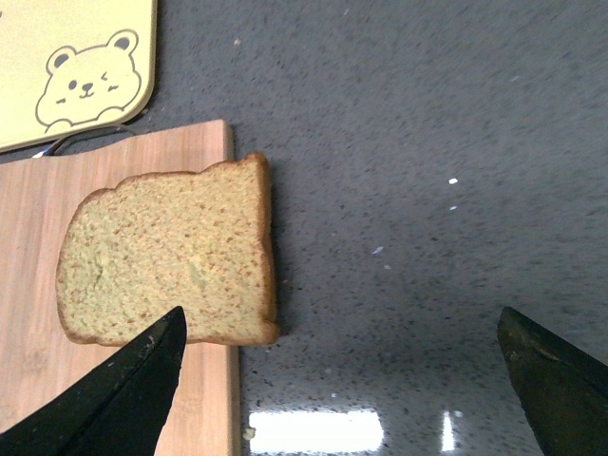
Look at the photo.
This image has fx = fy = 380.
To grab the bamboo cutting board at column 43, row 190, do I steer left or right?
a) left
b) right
a
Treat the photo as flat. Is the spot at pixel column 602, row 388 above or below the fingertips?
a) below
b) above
a
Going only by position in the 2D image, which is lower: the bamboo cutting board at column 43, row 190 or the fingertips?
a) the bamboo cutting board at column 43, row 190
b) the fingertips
b
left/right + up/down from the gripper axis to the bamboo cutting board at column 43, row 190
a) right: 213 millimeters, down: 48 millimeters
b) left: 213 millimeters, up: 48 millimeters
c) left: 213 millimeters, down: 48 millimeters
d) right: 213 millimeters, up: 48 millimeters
c
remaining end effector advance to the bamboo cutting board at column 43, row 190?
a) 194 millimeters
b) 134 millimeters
a
